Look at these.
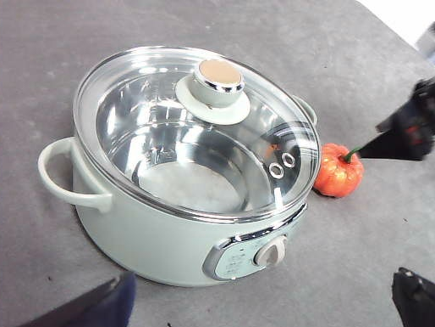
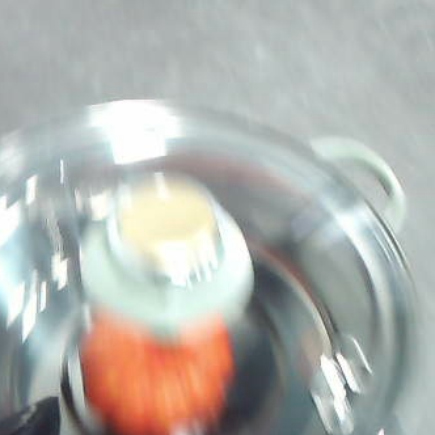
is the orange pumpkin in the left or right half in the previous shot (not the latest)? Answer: right
